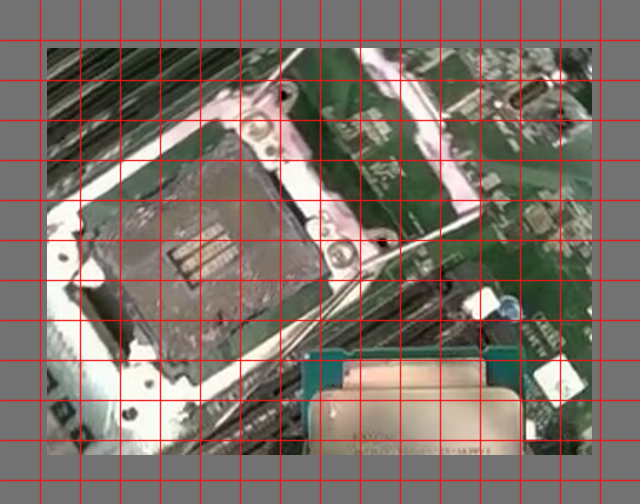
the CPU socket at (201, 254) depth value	24.6 cm
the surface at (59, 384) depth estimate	25.4 cm
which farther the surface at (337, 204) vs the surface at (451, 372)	the surface at (337, 204)
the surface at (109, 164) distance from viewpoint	24.5 cm
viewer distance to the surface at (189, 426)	25.3 cm
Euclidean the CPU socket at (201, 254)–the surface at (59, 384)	5.9 cm
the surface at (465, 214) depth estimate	24.3 cm
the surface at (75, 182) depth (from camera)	24.7 cm
